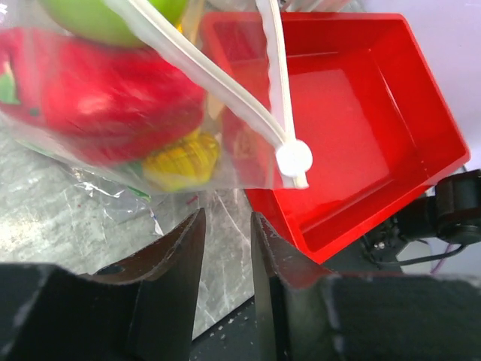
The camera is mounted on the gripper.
If you trim the photo inward from its left edge, which gets cut off first, the zipper @ x=225, y=91 or the red dragon fruit @ x=105, y=97?
Answer: the red dragon fruit
A person faces the camera. To push the zipper @ x=225, y=91 toward the red dragon fruit @ x=105, y=97, which way should they slide it, their left or right?
Answer: right
